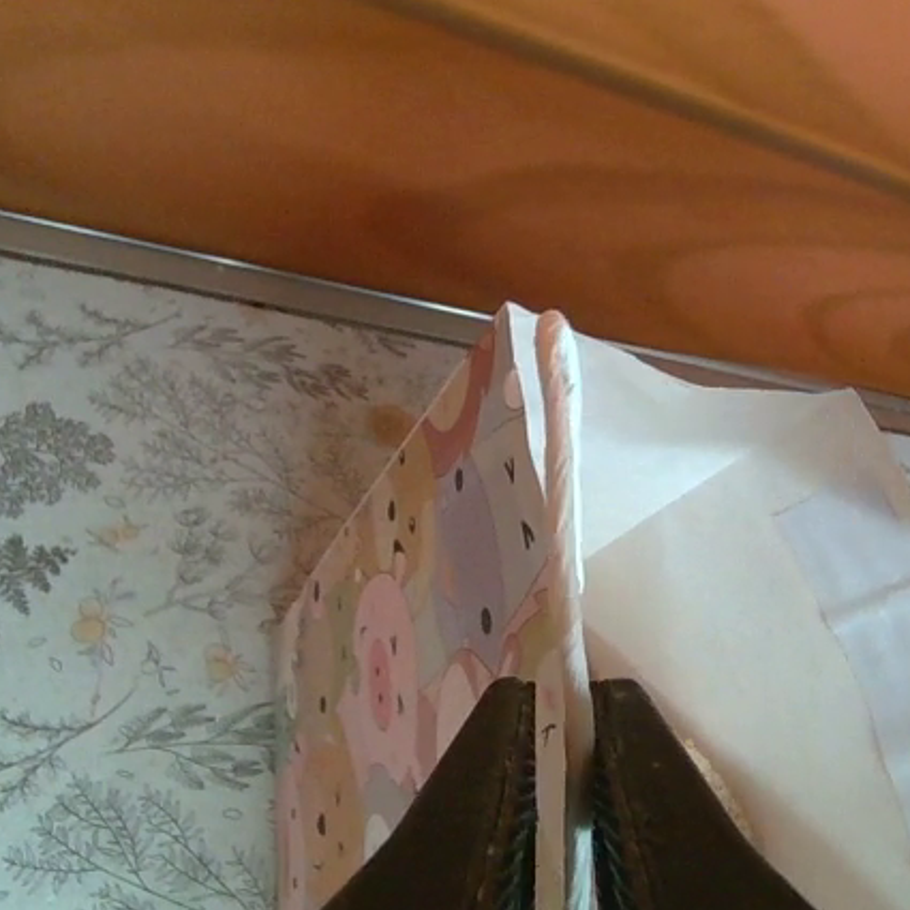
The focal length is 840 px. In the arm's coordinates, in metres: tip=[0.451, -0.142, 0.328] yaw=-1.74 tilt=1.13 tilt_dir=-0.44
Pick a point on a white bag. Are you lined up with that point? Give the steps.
White bag: pixel (720, 626)
Spot straight below the gripper: (177, 907)
Error right in the picture ≈ 0.134 m
Error up in the picture ≈ 0.078 m
Picture right, in the arm's axes = (cos(yaw), sin(yaw)) = (cos(-1.74), sin(-1.74)) = (-0.168, -0.986)
Picture up, in the arm's axes = (-sin(yaw), cos(yaw)) = (0.986, -0.168)
Move = error right · picture right + error up · picture up = 0.134 · (-0.168, -0.986) + 0.078 · (0.986, -0.168) = (0.054, -0.145) m
New position = tip + move = (0.451, -0.142) + (0.054, -0.145) = (0.505, -0.287) m
Distance to move = √(0.054² + (-0.145)²) = 0.155 m
Lined up (within 0.02 m)? 0.155 ≥ 0.02, so no
